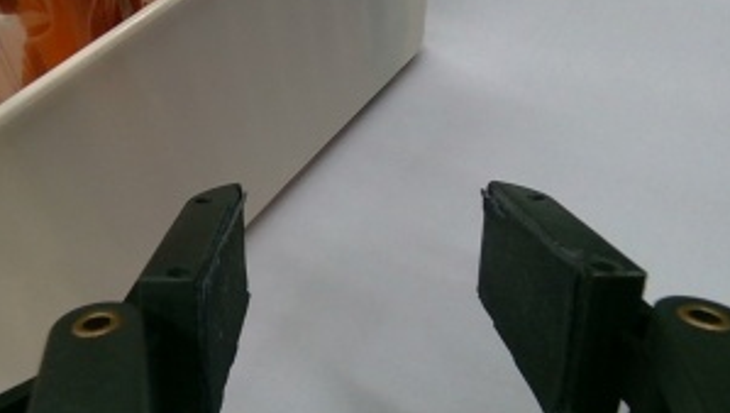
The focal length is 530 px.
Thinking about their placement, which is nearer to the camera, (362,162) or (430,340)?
(430,340)

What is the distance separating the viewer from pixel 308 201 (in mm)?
194

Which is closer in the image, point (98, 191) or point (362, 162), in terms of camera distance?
point (98, 191)

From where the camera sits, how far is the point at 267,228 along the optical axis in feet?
0.61

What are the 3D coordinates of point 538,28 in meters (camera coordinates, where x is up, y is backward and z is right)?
(0.083, -0.250, 0.080)

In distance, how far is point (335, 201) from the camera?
0.632ft

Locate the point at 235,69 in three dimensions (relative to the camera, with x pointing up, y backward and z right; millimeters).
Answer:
(37, -139, -35)

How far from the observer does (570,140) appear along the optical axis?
0.665 feet

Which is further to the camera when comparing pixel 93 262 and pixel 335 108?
pixel 335 108

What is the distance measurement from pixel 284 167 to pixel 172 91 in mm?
64

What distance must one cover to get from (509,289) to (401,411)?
2.63 inches

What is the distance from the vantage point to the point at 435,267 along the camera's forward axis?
17.2 centimetres

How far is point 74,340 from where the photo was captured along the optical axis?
6.0 centimetres

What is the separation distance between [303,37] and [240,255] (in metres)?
0.09

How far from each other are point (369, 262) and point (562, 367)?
101 mm

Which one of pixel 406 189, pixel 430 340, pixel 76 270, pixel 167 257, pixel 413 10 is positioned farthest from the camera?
pixel 413 10

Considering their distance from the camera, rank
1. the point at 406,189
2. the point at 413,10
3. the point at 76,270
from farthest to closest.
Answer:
1. the point at 413,10
2. the point at 406,189
3. the point at 76,270

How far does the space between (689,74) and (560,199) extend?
88 mm

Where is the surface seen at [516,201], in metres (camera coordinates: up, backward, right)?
(0.001, -0.093, 0.026)

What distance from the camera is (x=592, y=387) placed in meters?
0.08

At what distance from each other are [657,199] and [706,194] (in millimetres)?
15

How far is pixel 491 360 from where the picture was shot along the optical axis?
152mm

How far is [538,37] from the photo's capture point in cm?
24.5
